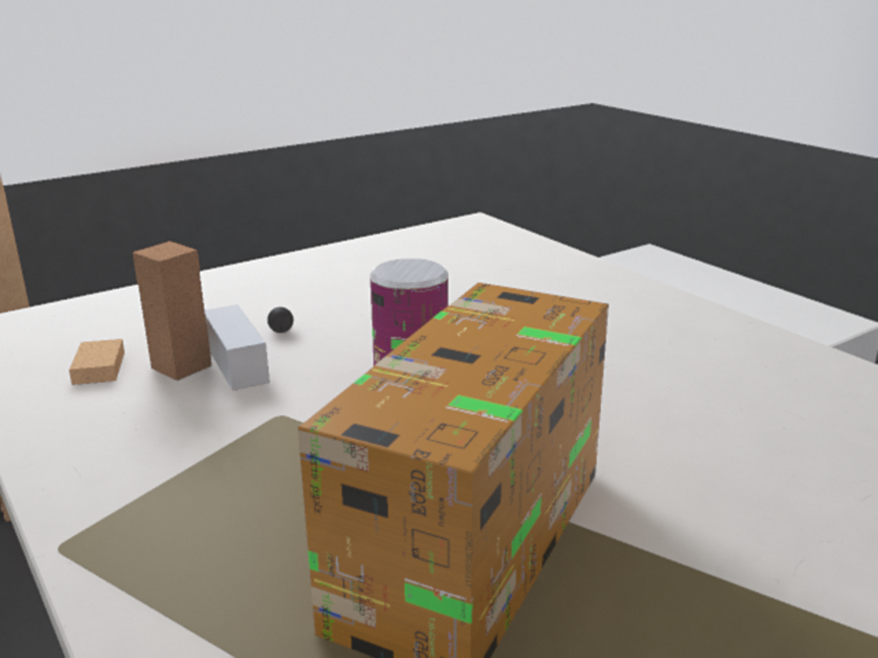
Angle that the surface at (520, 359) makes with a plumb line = 90 degrees
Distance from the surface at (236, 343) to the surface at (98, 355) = 152mm
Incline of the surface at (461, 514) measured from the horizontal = 90 degrees
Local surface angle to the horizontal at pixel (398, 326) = 90 degrees
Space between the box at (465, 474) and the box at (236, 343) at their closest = 229mm
